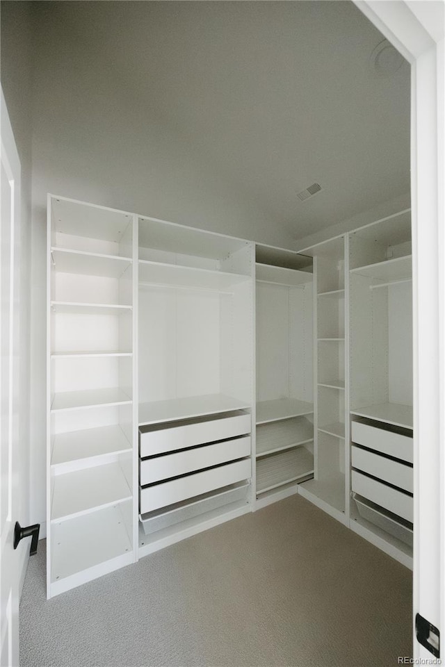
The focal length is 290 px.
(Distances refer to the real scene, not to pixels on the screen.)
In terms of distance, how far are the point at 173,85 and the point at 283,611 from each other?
311cm

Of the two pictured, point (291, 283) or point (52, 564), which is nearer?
point (52, 564)

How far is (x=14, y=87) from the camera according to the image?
143 centimetres

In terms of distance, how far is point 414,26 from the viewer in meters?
0.56

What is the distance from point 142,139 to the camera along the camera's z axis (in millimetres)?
2145

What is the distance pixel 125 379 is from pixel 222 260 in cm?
142

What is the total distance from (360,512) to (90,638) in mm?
1956

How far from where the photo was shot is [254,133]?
83.3 inches

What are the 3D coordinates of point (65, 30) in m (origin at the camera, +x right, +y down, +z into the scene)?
(-0.85, -1.64, 1.57)

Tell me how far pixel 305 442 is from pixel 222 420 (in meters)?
1.00

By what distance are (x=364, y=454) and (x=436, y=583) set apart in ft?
5.94

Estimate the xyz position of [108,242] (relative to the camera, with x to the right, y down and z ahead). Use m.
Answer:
(-0.92, -0.73, 2.33)

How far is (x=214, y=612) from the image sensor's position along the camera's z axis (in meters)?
1.57

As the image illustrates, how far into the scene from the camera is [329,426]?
2773mm

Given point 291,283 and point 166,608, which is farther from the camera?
point 291,283

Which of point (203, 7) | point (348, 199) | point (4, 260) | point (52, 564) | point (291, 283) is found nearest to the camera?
point (4, 260)

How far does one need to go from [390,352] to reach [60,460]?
2.64m

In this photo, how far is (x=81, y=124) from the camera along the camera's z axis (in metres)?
1.98

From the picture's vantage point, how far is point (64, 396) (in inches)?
83.0

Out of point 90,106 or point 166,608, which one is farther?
point 90,106

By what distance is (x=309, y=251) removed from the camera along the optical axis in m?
2.71

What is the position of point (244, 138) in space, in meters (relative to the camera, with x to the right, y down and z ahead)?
(0.16, -1.46, 2.17)

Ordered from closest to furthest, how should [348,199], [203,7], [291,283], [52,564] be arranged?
[203,7]
[52,564]
[348,199]
[291,283]
